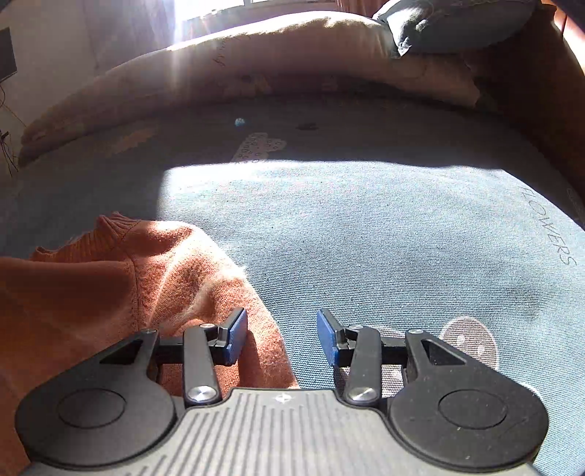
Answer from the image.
* **further back: the ribbed collar @ (110,227) or the spot at (274,337):** The ribbed collar @ (110,227)
* **depth separation the spot at (256,393) to the spot at (402,170):** 22.5 centimetres
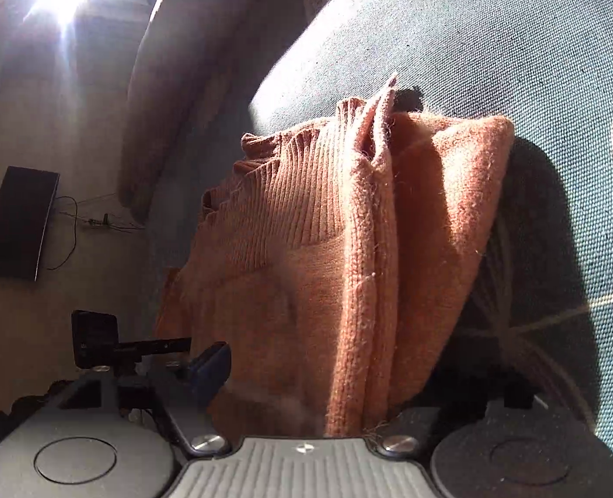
* **further back: the spot at (219,137) or the spot at (389,235):** The spot at (219,137)
